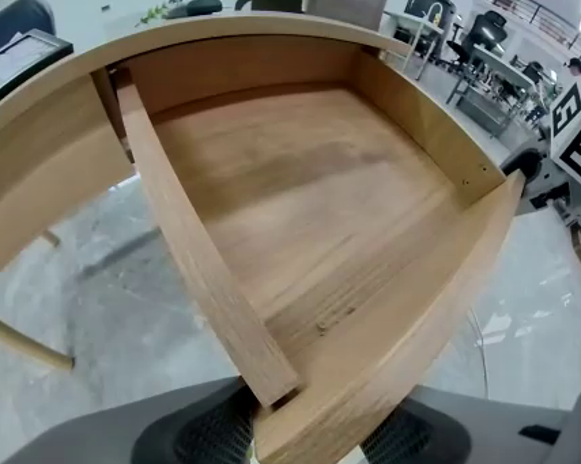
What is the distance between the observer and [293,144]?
21.6cm

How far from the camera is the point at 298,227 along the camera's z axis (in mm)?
171

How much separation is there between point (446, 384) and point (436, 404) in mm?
573

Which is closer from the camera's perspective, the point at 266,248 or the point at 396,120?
the point at 266,248

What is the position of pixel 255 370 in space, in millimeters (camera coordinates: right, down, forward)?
(-16, 60, 76)

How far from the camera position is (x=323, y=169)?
0.208 meters

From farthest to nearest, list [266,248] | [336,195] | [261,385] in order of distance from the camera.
[336,195] → [266,248] → [261,385]

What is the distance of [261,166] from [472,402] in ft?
0.708

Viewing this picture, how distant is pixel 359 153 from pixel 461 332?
59.8cm

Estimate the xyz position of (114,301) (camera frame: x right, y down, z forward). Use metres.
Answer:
(-0.435, 0.149, 0.400)

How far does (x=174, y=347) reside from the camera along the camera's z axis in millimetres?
364

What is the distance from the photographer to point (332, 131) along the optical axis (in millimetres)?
241

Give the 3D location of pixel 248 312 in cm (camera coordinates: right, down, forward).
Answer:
(-2.0, 3.7, 9.0)

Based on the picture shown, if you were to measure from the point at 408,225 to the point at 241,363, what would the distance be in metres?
0.203

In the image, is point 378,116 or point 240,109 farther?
point 378,116

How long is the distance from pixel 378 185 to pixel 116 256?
0.629 meters

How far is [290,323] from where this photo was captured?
137mm

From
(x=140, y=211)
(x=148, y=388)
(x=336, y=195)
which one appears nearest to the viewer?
(x=336, y=195)

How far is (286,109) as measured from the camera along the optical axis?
9.60 inches

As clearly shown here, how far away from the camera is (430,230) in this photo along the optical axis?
8.00 inches

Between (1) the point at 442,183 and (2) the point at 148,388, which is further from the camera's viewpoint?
(2) the point at 148,388

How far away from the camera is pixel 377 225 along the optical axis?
0.626 ft

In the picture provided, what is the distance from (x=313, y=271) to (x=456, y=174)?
0.260 metres
